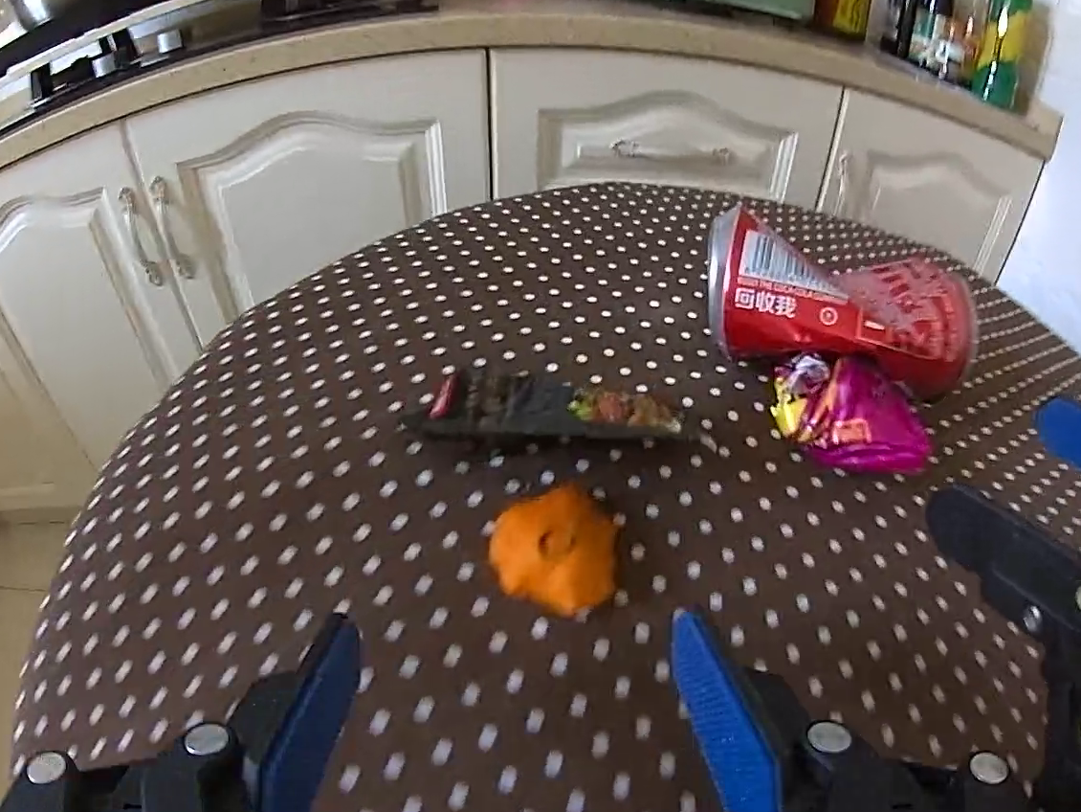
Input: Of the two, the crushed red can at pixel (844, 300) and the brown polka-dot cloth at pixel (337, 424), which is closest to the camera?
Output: crushed red can
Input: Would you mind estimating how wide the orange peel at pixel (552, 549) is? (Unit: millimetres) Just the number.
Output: 38
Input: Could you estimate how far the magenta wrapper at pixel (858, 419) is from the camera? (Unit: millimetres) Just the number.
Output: 165
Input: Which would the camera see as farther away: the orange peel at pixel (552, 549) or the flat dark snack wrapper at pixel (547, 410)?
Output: flat dark snack wrapper
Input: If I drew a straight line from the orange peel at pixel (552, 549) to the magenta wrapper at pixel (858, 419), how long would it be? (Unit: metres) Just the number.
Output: 0.107
